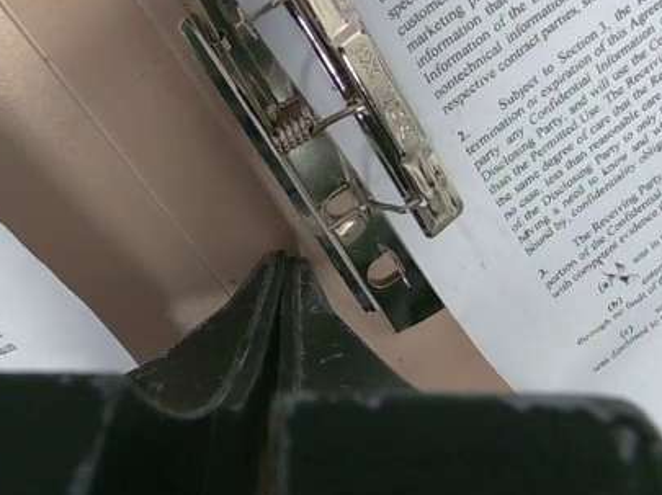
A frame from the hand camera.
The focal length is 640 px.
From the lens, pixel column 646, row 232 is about 17.9 cm away.
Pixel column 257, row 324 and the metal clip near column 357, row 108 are 5.4 cm apart.
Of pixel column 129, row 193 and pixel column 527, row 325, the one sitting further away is pixel column 527, row 325.
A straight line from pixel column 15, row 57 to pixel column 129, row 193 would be 3.5 cm long.
